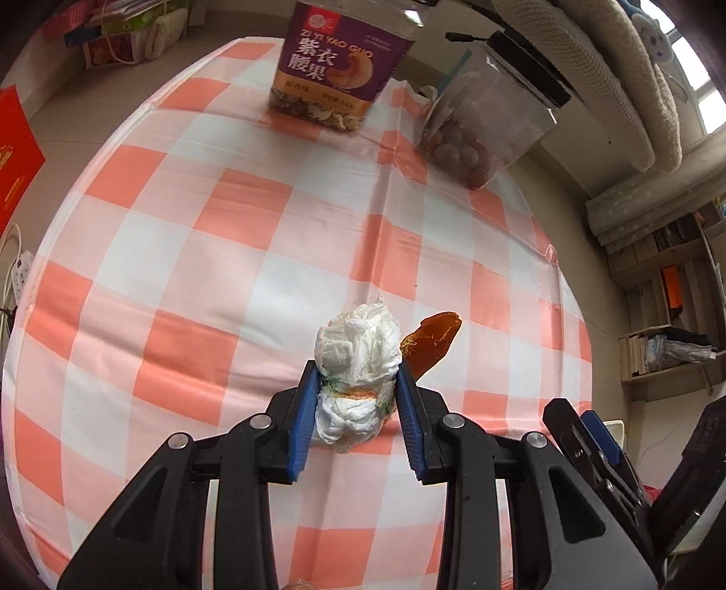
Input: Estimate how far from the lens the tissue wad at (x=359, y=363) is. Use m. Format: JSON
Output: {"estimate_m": 0.10}
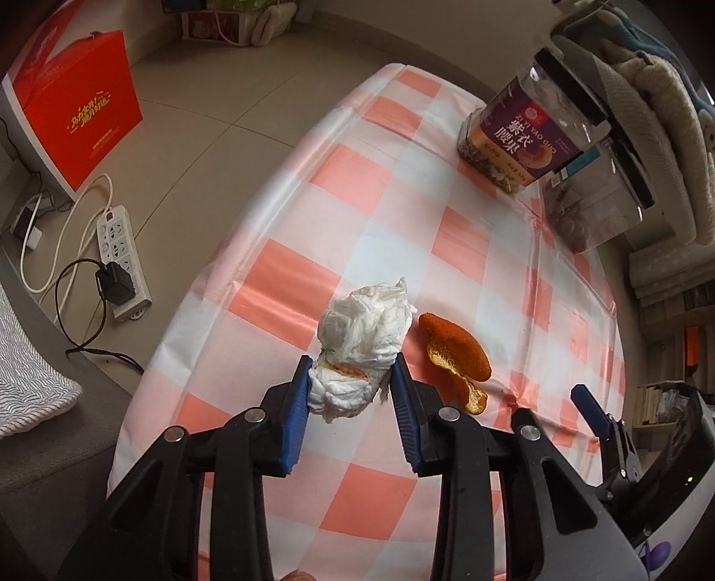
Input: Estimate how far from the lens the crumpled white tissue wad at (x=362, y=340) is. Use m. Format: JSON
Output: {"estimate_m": 0.10}
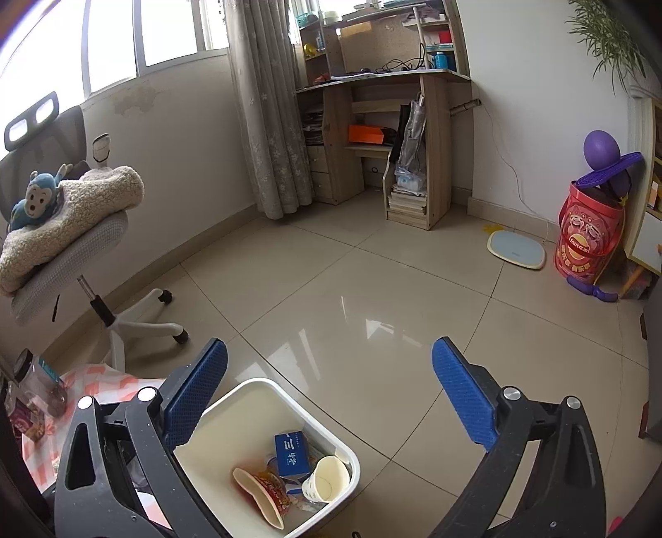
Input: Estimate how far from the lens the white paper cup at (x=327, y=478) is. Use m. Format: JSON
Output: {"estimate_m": 0.30}
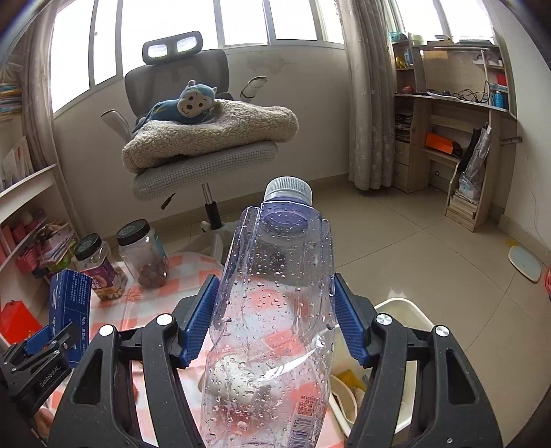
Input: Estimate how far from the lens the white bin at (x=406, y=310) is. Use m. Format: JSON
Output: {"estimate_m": 0.33}
